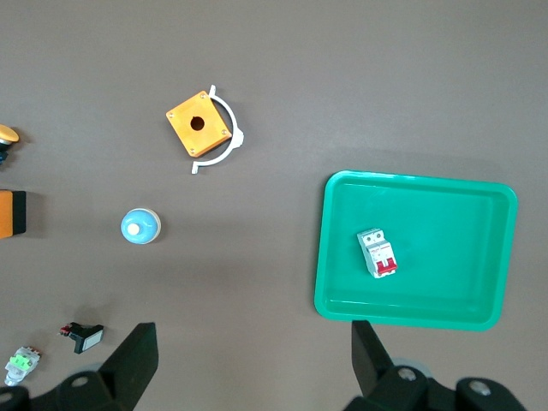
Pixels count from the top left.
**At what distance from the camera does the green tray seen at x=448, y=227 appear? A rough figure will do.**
That's 59 cm.

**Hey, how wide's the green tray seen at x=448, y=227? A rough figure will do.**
About 33 cm.

